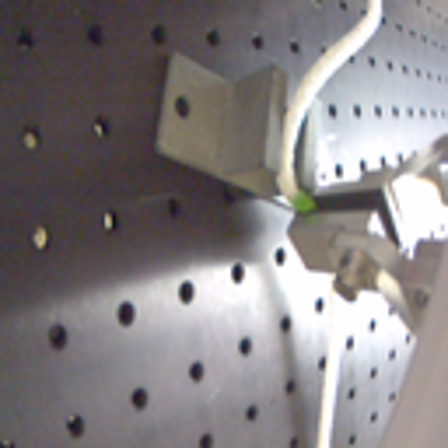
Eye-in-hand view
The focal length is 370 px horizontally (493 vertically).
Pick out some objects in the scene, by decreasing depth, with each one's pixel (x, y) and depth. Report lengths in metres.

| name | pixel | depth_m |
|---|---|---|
| grey metal bracket | [218, 127] | 0.141 |
| perforated metal pegboard | [145, 299] | 0.127 |
| white cable | [337, 54] | 0.125 |

